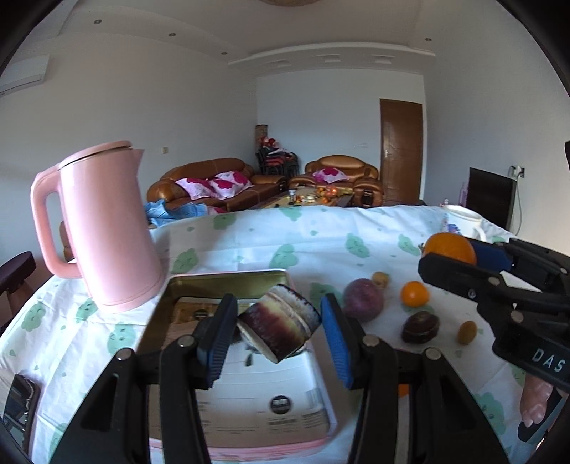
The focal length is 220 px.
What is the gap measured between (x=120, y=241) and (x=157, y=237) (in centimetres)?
15.1

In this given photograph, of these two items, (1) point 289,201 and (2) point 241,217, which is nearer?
(2) point 241,217

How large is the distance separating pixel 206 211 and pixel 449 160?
10.759 ft

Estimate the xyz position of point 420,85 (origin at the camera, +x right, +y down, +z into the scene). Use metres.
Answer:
(2.773, -3.087, 2.704)

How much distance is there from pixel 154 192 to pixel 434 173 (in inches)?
167.52

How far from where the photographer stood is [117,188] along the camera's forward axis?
0.22 m

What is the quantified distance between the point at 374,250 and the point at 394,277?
0.10 metres

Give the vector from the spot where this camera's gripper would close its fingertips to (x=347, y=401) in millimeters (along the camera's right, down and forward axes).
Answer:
(59, 98, 12)

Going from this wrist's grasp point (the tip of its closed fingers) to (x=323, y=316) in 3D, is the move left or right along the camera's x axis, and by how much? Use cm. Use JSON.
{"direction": "right", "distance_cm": 2.4}

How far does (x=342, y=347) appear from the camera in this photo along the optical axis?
0.07m

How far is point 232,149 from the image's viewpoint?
3.66m

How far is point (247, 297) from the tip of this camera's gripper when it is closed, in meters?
0.15

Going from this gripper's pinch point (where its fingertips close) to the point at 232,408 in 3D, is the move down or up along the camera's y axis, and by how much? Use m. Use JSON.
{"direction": "down", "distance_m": 0.101}

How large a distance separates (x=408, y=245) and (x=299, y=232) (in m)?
0.24

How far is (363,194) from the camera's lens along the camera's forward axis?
9.986 ft

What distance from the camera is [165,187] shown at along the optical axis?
86.73 inches

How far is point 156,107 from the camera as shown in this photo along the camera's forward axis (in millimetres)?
2070

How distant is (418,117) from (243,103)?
347.5cm

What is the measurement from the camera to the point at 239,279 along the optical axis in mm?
258

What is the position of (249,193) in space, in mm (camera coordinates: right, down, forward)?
(-387, -670, 2802)

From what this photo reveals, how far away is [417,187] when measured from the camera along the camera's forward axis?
140.77 inches

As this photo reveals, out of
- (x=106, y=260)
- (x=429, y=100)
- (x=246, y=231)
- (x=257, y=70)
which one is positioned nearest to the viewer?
(x=106, y=260)

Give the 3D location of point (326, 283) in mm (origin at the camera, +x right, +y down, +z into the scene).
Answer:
(70, 57, 305)

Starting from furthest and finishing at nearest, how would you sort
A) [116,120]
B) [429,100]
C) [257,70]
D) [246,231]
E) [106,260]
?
[257,70] → [429,100] → [116,120] → [246,231] → [106,260]

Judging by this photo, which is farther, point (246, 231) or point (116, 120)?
point (116, 120)

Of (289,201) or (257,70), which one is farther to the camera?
(257,70)

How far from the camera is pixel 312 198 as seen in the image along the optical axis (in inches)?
80.35
